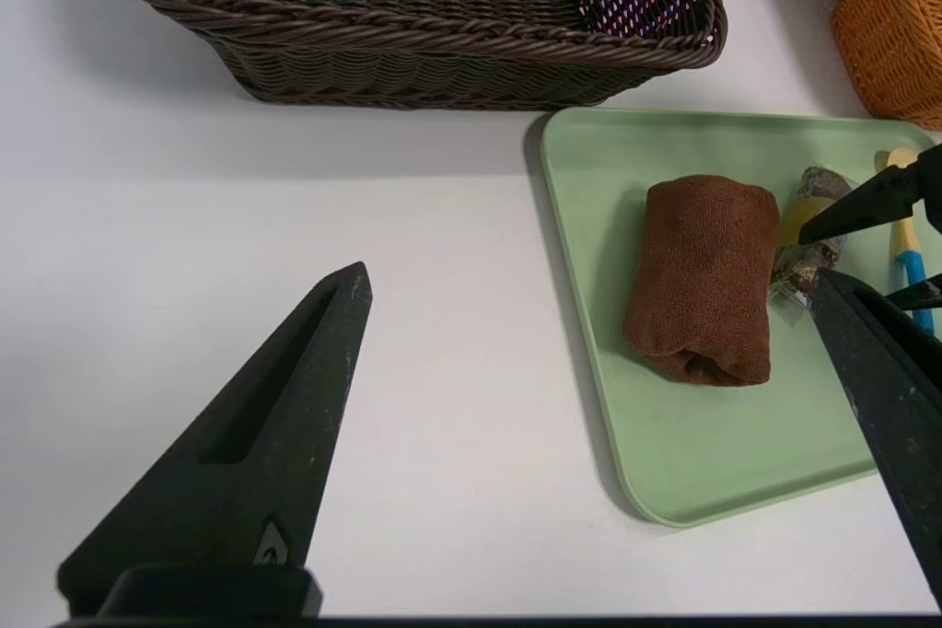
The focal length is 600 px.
If you measured straight from the dark brown terry towel near 695,316 to the tray near 720,449 with a ruler, what would you get?
A) 17.4 centimetres
B) 4.8 centimetres
C) 9.1 centimetres
D) 2.5 centimetres
=> C) 9.1 centimetres
I'm about to grab the dark brown terry towel. How wide is it?
A) 4.2 centimetres
B) 7.5 centimetres
=> B) 7.5 centimetres
Estimate the actual length of the dark brown terry towel.
A) 12.2 centimetres
B) 19.8 centimetres
=> A) 12.2 centimetres
What's the distance from my viewpoint to the tray near 720,449?
A) 66.9 centimetres
B) 35.0 centimetres
=> B) 35.0 centimetres
